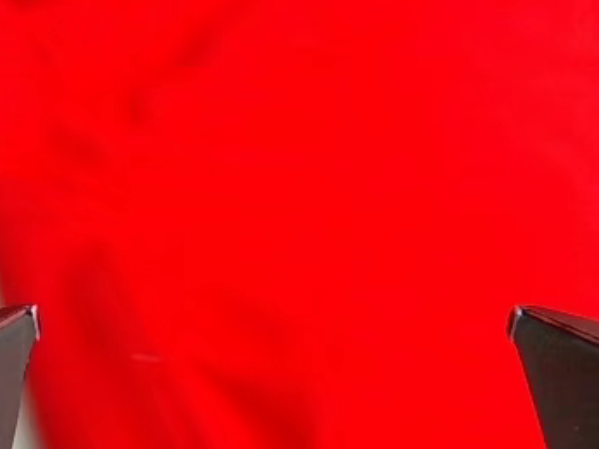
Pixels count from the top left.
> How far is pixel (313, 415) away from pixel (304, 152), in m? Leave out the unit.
0.09
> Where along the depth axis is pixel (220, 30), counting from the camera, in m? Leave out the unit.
0.23
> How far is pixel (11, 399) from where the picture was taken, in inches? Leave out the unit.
4
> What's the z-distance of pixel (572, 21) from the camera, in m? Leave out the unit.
0.27
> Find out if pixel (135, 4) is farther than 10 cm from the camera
yes
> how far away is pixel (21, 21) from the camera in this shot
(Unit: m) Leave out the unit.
0.22
